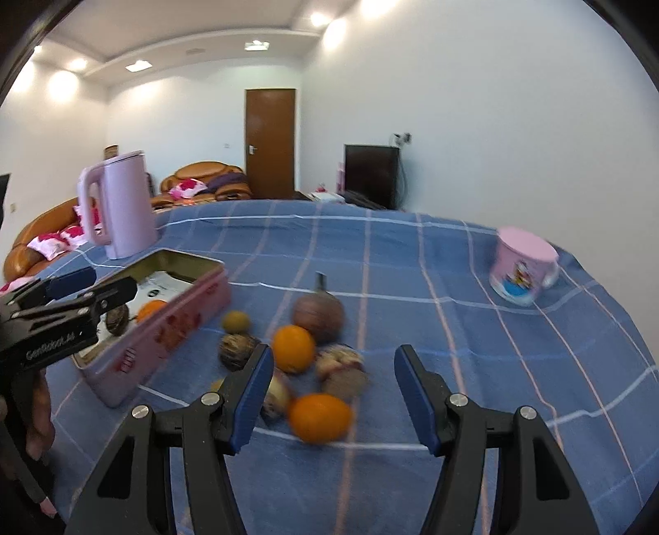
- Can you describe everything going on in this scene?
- Black gripper jaws reach over a table where orange fruits, a dark round item with a stem and several brownish and greenish round items lie in a loose pile. A pink open container holding a few more items and a tall lilac pitcher stand on the left, and a pink cup with a cartoon picture sits on the right. Behind the table are brown leather seats with pink and white cushions, a dark screen and a brown door.
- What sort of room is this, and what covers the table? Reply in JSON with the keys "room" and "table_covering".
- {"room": "living room", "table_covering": "blue cloth with a pattern of pale and orange-brown lines"}
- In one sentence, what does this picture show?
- It shows a gripper's view of a cloth-covered table with fruit-like items, a pink container, a pitcher and a cup, in a room with leather seating.
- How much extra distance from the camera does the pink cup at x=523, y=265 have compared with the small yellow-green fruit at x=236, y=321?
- 0.041 metres.
